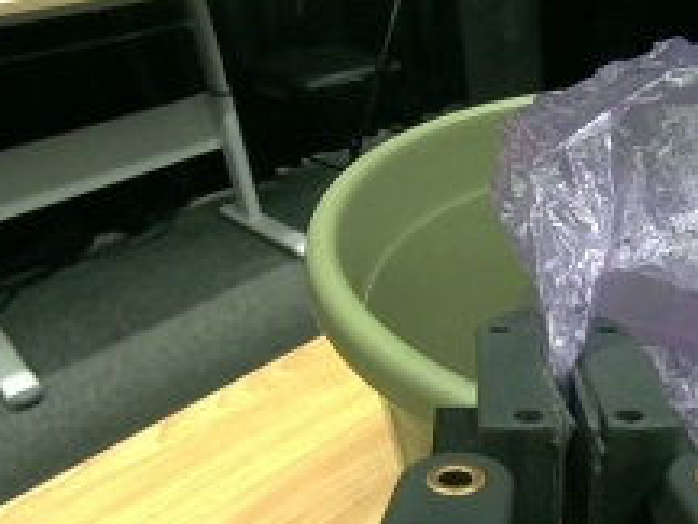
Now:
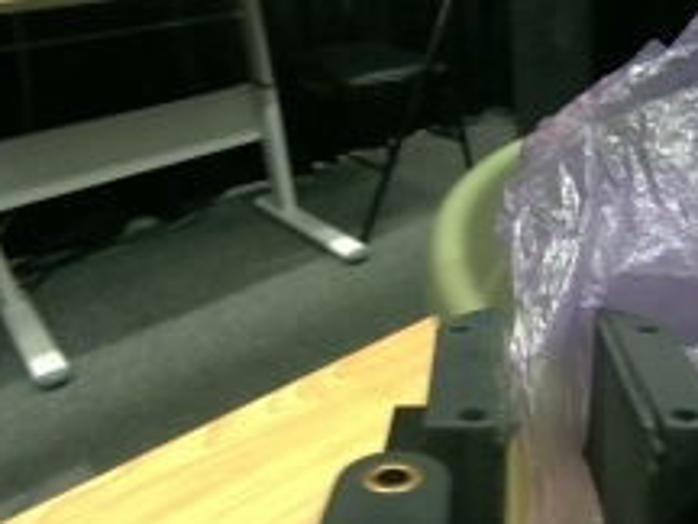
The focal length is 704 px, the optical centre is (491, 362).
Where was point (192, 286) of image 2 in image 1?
[161, 297]
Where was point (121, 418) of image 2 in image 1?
[96, 433]
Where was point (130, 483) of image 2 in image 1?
[86, 481]
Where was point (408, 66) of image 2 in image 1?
[364, 66]
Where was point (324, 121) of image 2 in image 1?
[283, 126]
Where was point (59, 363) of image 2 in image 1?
[31, 382]
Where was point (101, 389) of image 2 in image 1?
[75, 405]
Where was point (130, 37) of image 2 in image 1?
[82, 52]
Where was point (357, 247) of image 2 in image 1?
hidden
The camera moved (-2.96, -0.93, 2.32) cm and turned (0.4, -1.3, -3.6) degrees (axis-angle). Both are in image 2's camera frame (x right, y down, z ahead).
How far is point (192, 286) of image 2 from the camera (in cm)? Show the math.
In image 1: (161, 297)
Lens distortion: small
With the camera's turn undone = (161, 297) rotated by (-0.4, 1.3, 3.6) degrees = (185, 283)
Parallax in x = 185 - 192 = -7 px, too small to triangulate
Estimated depth ≈ 177.7 cm
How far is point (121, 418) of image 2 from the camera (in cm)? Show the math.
In image 1: (96, 433)
Lens distortion: small
With the camera's turn undone = (96, 433) rotated by (-0.4, 1.3, 3.6) degrees = (113, 413)
Parallax in x = 113 - 121 = -8 px, too small to triangulate
Estimated depth ≈ 138.5 cm
